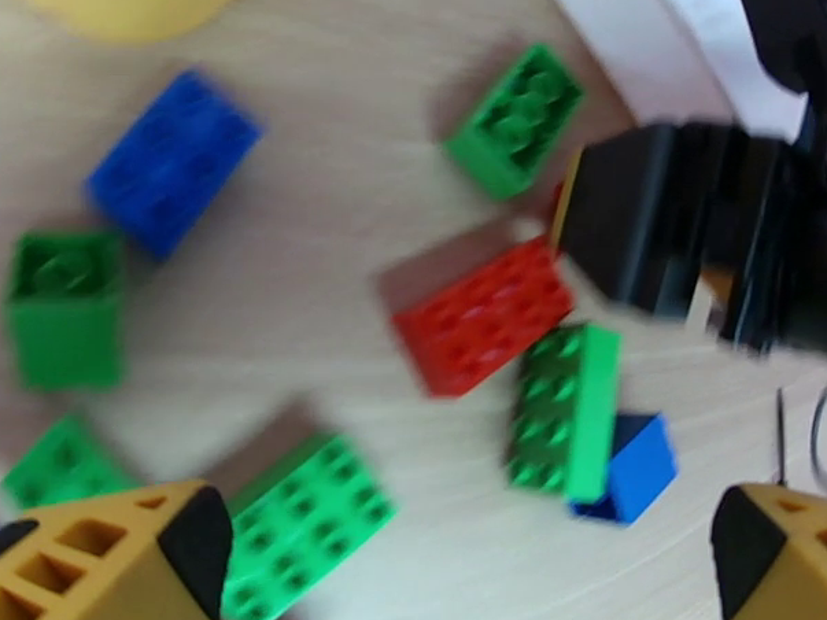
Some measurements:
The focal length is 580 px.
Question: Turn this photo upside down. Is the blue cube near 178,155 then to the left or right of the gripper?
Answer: right

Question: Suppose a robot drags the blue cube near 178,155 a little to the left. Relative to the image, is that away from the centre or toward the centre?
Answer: away from the centre

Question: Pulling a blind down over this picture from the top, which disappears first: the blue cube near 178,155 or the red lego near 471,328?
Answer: the blue cube

